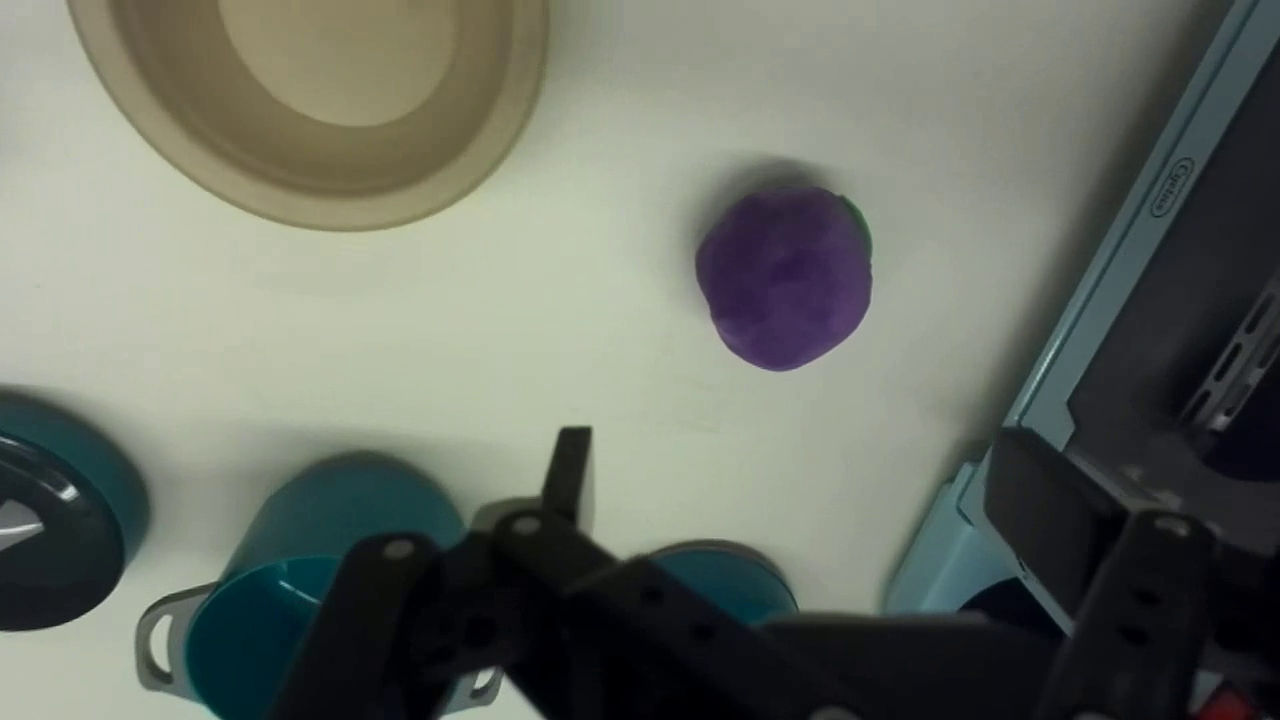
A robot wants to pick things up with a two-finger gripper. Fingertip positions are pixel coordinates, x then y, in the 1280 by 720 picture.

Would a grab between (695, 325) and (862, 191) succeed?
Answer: Yes

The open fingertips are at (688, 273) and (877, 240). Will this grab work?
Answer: Yes

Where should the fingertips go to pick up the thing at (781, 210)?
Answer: [[706, 338], [863, 195]]

